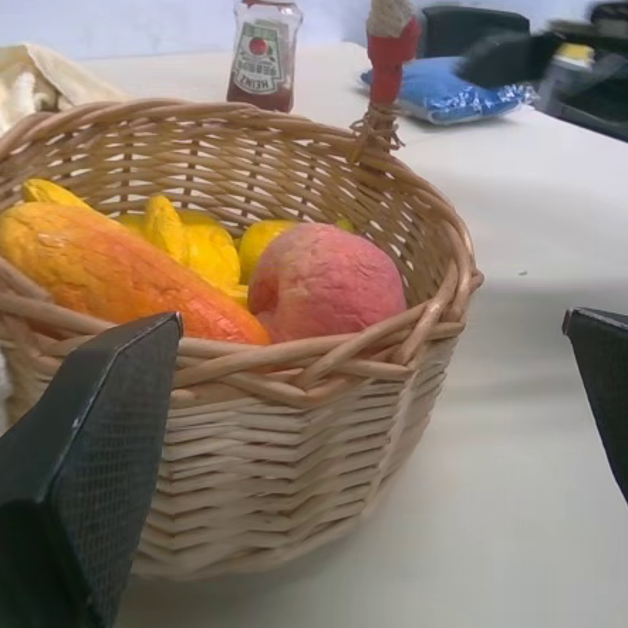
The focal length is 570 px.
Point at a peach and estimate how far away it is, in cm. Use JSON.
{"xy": [324, 280], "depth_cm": 19.8}
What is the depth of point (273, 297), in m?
0.211
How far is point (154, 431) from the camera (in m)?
0.087
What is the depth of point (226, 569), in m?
0.177
